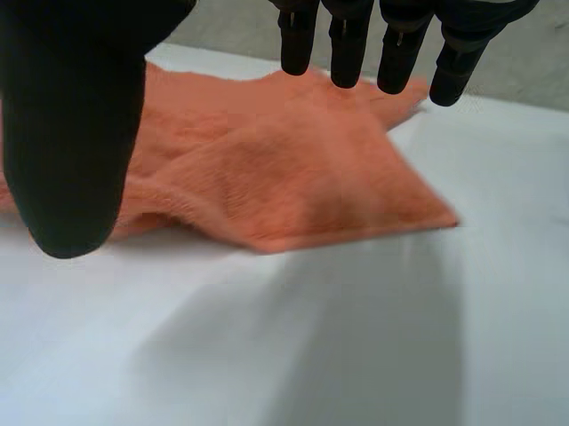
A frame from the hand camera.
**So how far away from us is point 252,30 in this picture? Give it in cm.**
68.9 centimetres.

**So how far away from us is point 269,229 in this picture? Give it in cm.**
21.7 centimetres.

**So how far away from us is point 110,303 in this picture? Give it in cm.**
17.1 centimetres.

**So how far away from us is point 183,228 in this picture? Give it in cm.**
21.5 centimetres.

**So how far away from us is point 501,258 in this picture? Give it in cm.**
21.4 centimetres.

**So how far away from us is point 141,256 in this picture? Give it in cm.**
19.6 centimetres.

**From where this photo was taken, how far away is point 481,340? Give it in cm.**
16.9 centimetres.

